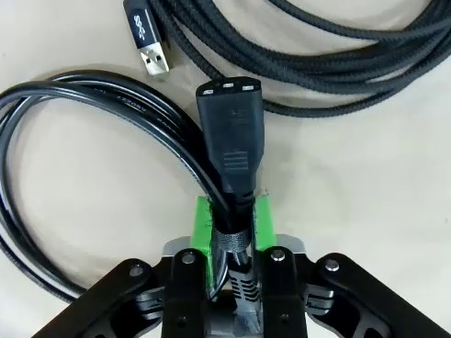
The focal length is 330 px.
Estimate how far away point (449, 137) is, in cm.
14.5
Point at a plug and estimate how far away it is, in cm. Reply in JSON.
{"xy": [230, 104], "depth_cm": 11.5}
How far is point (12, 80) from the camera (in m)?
0.136
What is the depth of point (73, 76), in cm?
13.0
